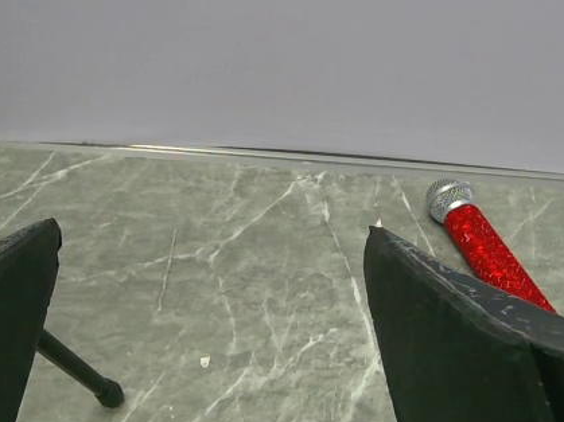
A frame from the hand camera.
Depth of the spot at (96, 246) from the viewer? No need to be exact. Use a full sentence.
=> In this image, the depth of the spot at (96, 246) is roughly 523 mm.
camera to the spot at (438, 321) distance pls
No need to be exact. Use a full sentence.
=> The distance between the lens and the spot at (438, 321) is 100 mm.
How far away from the viewer does the spot at (58, 333) sit? No need to be exact. Use a full sentence.
=> Relative to the camera, the spot at (58, 333) sits at a depth of 447 mm.
Which is more close to camera, the spot at (255, 405) or the spot at (265, 253)? Use a full sentence.
=> Looking at the spot at (255, 405) and the spot at (265, 253), the camera sits closer to the spot at (255, 405).
How far from the camera would you say the spot at (424, 16) is? No need to be exact. Use a full sentence.
=> From where the picture was taken, the spot at (424, 16) is about 572 mm away.
Distance of the spot at (28, 81) from the lens? No need to be exact. Use a full sentence.
=> Looking through the camera, the spot at (28, 81) is about 600 mm away.
Give me the direct distance from the spot at (28, 81) to the spot at (265, 253). No need to be exact. Use a full sentence.
=> The actual distance between the spot at (28, 81) and the spot at (265, 253) is close to 354 mm.
